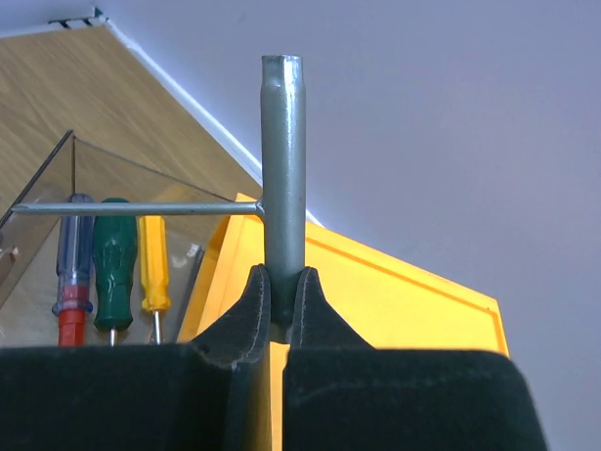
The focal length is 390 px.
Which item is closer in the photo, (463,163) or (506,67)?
(506,67)

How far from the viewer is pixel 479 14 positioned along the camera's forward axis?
28.9 centimetres

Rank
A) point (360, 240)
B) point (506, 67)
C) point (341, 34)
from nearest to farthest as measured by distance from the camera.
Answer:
point (506, 67)
point (341, 34)
point (360, 240)

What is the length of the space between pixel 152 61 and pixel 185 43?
6.5 centimetres

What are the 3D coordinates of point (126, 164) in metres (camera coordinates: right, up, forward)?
(-0.109, 0.038, 0.240)

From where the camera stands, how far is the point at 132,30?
0.504 metres

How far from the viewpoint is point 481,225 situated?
0.371 metres

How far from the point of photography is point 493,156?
1.096 feet

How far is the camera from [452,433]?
29 millimetres

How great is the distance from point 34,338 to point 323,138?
1.045ft

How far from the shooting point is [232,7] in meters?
0.407

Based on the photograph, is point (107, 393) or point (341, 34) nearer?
point (107, 393)

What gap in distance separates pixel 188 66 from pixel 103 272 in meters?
0.339

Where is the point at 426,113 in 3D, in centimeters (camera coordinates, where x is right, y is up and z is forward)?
(11.5, 10.2, 34.9)

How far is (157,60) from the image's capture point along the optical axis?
0.504 metres

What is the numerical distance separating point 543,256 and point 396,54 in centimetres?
23.0

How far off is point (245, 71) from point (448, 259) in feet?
1.010

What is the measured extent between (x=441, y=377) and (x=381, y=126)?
371 mm

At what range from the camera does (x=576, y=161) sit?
0.986 feet

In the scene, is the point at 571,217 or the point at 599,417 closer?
the point at 571,217

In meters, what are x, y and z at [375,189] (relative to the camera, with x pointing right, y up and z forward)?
(0.082, 0.039, 0.418)

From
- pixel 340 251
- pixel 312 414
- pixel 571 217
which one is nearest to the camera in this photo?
pixel 312 414

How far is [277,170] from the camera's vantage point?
0.130 m
